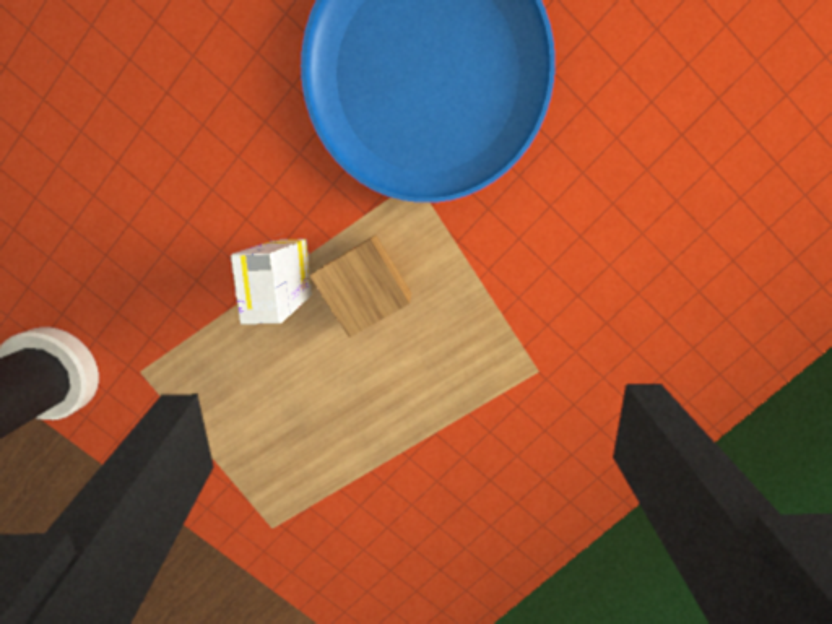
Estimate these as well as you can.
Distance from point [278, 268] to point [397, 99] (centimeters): 17.7
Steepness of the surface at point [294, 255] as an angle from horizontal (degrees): 90
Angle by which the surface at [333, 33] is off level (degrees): 22
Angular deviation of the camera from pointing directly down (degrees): 15
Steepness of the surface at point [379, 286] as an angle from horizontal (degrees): 0
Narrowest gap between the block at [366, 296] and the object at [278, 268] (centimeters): 1.0
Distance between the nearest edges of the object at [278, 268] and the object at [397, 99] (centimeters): 7.2
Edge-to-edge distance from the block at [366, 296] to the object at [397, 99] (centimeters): 3.6
